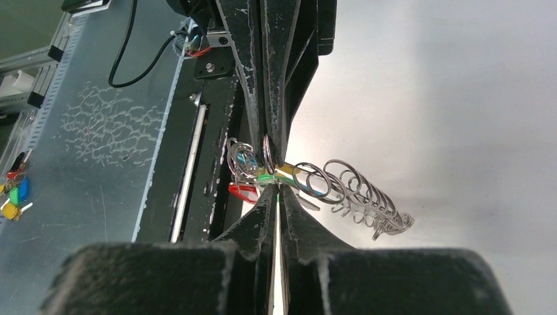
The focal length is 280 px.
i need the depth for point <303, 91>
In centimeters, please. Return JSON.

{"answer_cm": 16.5}

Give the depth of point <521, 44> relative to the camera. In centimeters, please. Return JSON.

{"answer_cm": 29.3}

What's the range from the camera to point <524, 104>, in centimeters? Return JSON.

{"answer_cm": 27.4}

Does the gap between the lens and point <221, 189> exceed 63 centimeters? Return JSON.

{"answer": false}

